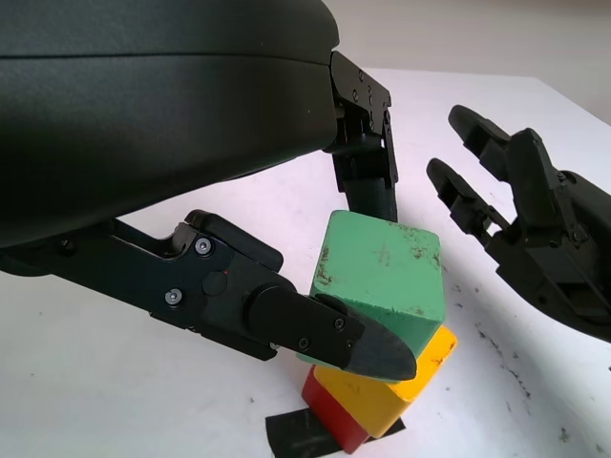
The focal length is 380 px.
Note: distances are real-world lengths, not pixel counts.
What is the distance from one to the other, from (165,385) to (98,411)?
0.037m

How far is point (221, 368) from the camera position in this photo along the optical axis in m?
0.239

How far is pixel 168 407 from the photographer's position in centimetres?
21.9

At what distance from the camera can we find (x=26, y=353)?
22.3 cm

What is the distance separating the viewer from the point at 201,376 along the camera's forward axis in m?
0.234

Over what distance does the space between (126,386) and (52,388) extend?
0.040 m

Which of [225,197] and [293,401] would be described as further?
[225,197]

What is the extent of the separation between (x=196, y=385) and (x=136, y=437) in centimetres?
4.1

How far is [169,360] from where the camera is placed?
23.7 centimetres

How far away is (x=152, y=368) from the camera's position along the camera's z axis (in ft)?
0.760

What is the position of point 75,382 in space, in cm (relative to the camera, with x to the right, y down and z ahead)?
(-13.5, 9.3, 21.9)

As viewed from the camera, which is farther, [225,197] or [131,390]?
[225,197]

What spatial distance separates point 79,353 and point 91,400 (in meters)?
0.031

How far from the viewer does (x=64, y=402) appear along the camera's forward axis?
21.1 cm

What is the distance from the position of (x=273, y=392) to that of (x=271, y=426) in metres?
0.022

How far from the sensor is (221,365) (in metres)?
0.240

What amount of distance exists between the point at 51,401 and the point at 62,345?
3.3 centimetres

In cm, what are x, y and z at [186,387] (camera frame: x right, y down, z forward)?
(-7.2, 9.9, 22.8)

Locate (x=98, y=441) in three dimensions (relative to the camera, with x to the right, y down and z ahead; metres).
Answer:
(-0.112, 0.117, 0.202)

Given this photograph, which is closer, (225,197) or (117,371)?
(117,371)

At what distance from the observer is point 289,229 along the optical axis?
330 mm
